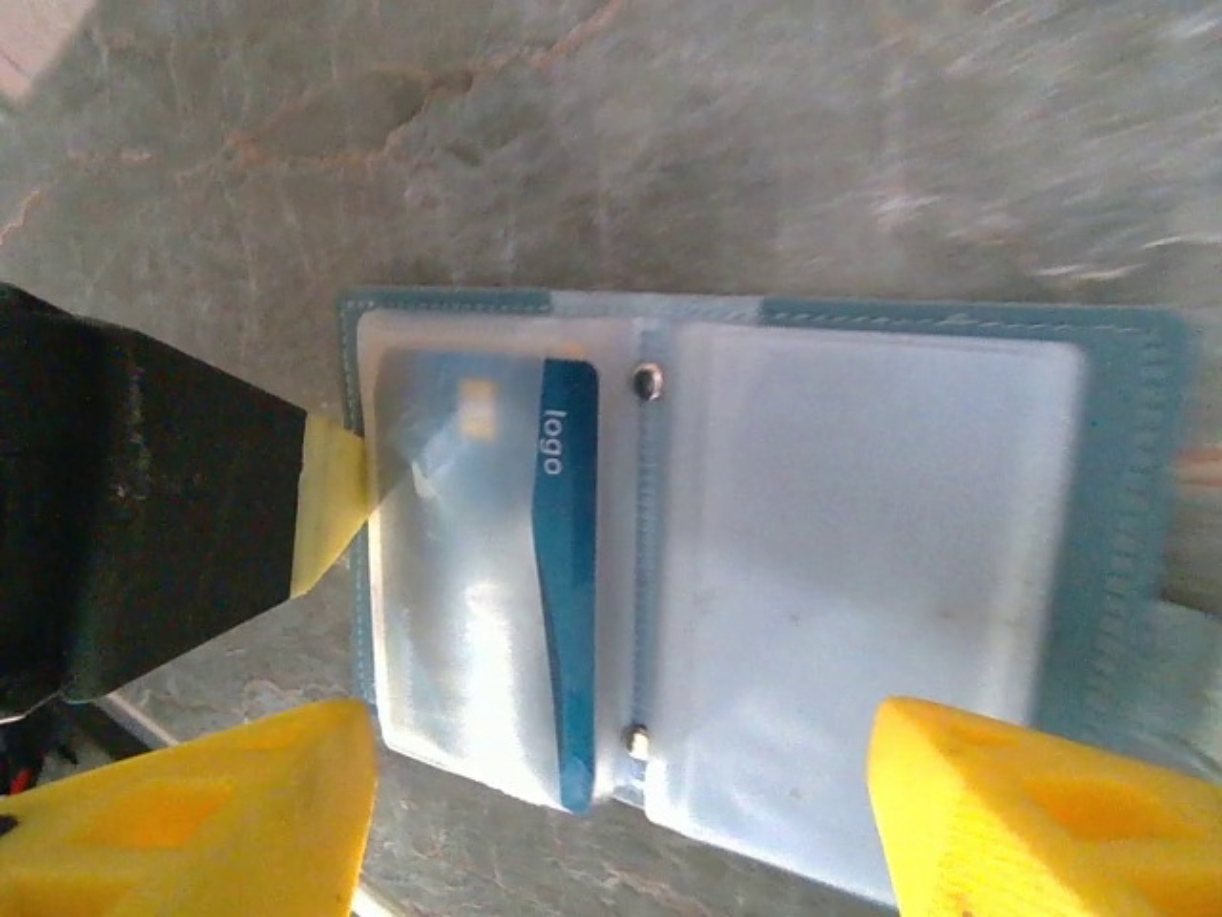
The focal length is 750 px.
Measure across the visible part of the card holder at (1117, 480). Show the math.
Physical size ≈ 16.5 cm
Edge pixels: (353, 589), (1145, 613)
Size in the image = √((1145 - 353)² + (613 - 589)²) = 792 px
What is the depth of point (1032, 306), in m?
0.108
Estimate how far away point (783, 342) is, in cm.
12.5
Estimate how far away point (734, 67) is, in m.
0.120
